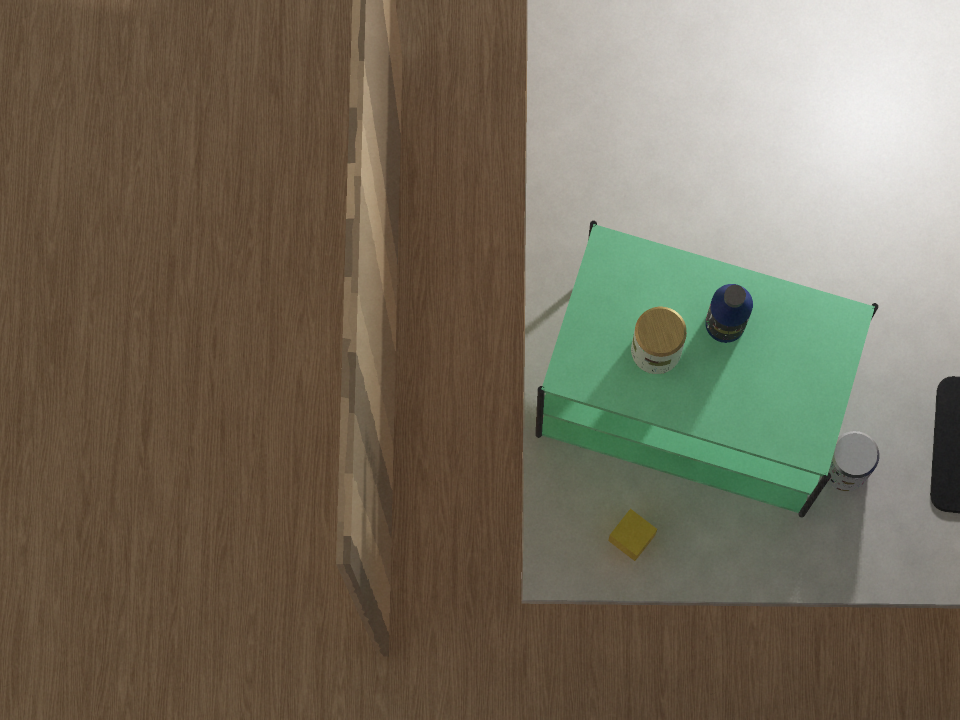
the bottle at pixel x=729, y=313 depth from viewpoint: 3.2 meters.
distance camera to the can at pixel x=853, y=460: 3.5 meters.
viewer distance to the point at x=948, y=399: 3.6 meters.
spatial distance the can at pixel x=853, y=460 to the bottle at pixel x=729, y=313: 0.4 meters.
depth reading for the block at pixel x=632, y=534: 3.5 meters.
depth reading for the point at x=930, y=118: 3.7 meters.
real distance the block at pixel x=632, y=534 to the point at x=508, y=357: 0.9 meters.
camera depth of the point at x=749, y=613: 4.2 meters.
